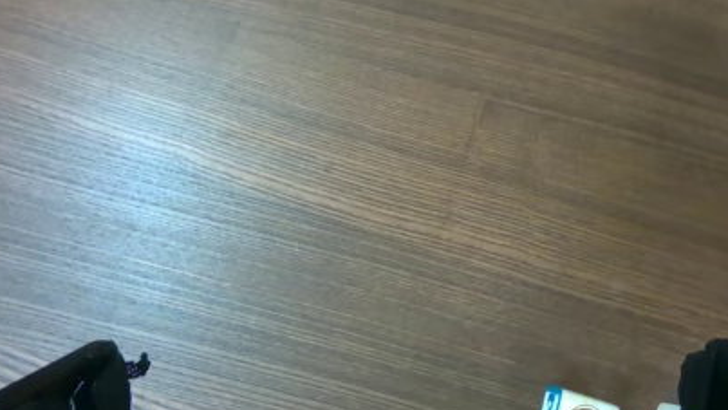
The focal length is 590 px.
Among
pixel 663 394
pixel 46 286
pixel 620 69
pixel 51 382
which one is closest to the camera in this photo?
pixel 51 382

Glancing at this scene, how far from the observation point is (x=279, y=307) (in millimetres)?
331

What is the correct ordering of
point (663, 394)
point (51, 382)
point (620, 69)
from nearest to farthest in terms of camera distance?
point (51, 382)
point (663, 394)
point (620, 69)

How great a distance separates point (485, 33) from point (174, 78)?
198 mm

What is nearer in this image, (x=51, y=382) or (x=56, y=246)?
(x=51, y=382)

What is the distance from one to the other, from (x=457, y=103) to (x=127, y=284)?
0.217 meters

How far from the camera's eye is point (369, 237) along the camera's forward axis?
34.0 centimetres

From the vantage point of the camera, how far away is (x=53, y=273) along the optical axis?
1.109 feet

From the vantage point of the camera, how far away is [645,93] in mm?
360

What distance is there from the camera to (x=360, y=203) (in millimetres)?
345

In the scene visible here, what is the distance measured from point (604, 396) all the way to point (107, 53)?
35.6 cm

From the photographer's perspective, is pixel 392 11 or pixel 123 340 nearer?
pixel 123 340

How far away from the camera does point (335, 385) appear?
32.0cm

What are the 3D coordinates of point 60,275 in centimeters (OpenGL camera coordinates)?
(-16.5, -3.8, -33.8)

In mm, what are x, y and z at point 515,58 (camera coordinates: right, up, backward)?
(98, 95, -367)

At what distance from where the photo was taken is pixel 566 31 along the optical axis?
37.2cm

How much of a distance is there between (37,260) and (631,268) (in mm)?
335

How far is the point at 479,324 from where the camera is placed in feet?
1.070

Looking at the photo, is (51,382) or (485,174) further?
(485,174)

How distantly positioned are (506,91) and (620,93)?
7.4cm

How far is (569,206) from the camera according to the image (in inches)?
13.46

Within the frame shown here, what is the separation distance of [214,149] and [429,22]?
15.8 centimetres

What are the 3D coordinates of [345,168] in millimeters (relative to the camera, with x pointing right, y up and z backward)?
(-10, 22, -350)
